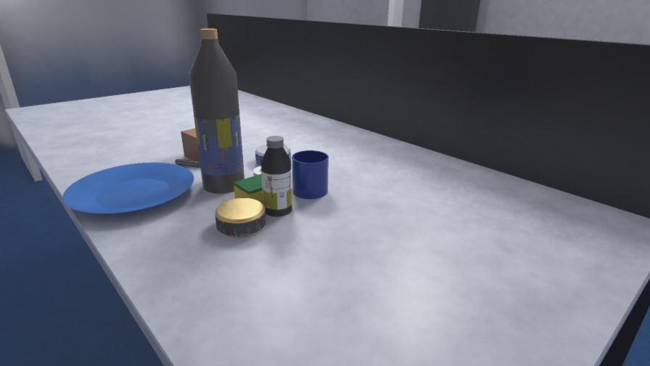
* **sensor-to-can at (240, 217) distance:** 0.654 meters
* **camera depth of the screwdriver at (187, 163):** 0.931 meters
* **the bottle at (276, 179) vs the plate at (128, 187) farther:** the plate
